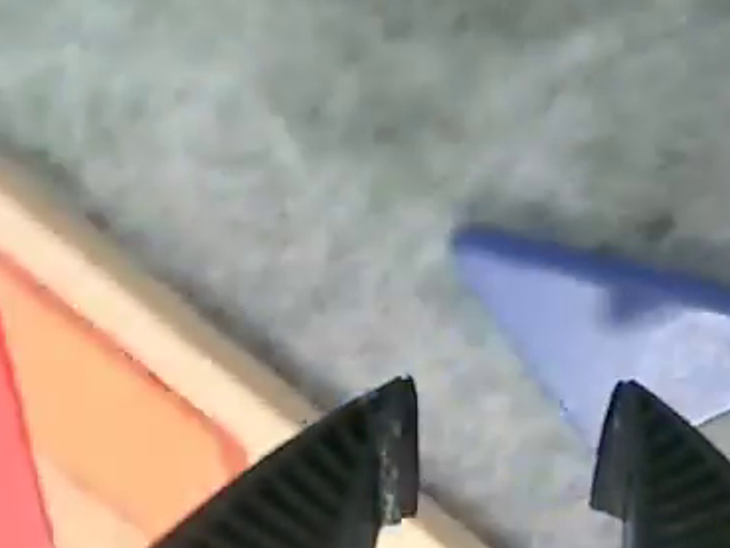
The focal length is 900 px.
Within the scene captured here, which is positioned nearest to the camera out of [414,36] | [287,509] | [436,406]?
[287,509]

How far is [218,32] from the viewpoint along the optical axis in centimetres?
14.4

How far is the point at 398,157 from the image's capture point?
0.474ft

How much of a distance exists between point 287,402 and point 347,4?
0.070 m

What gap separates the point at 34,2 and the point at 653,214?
10.5 cm

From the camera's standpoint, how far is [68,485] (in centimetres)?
17.7

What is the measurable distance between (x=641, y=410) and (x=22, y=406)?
113 mm

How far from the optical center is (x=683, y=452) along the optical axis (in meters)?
0.107

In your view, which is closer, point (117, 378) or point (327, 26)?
point (327, 26)

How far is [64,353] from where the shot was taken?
16.4 centimetres

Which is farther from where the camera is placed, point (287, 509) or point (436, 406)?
point (436, 406)

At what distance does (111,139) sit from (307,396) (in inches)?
2.23

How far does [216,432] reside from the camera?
16.5cm

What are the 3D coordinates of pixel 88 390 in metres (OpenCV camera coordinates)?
(-0.049, 0.021, 0.166)

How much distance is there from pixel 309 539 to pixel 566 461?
7.5cm

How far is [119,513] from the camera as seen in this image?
0.178 metres

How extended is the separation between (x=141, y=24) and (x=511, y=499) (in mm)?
105

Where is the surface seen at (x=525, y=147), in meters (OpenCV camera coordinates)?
(0.025, -0.020, 0.138)

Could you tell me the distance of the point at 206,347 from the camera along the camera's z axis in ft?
0.529

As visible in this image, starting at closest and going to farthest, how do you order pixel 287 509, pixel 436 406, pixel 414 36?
1. pixel 287 509
2. pixel 414 36
3. pixel 436 406

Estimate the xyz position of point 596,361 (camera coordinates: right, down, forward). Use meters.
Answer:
(0.039, 0.015, 0.148)

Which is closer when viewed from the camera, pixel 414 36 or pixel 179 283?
pixel 414 36

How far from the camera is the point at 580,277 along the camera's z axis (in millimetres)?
142
